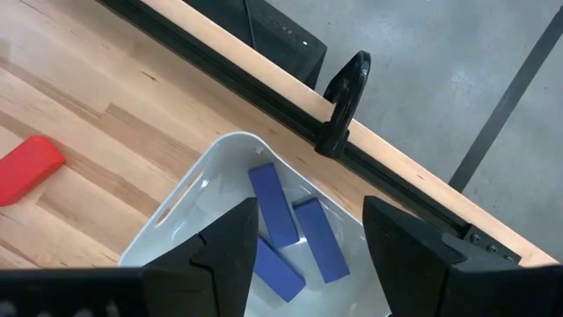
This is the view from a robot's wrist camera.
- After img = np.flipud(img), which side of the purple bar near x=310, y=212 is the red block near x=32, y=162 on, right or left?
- left
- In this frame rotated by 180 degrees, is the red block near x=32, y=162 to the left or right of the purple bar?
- right
